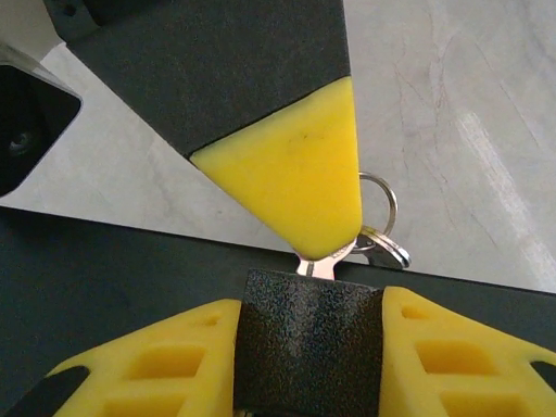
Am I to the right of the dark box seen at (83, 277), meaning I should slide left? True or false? True.
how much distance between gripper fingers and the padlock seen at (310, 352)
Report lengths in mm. 10
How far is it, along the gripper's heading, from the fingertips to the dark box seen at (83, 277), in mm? 15
